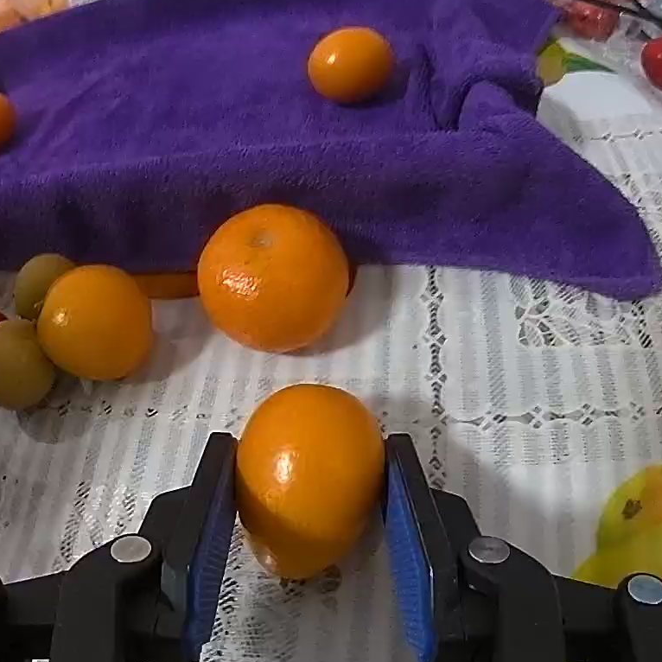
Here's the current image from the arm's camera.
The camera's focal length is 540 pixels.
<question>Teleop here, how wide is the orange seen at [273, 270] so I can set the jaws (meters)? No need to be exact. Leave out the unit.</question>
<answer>0.04</answer>
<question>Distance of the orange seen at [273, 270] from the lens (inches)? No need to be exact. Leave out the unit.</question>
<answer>5</answer>
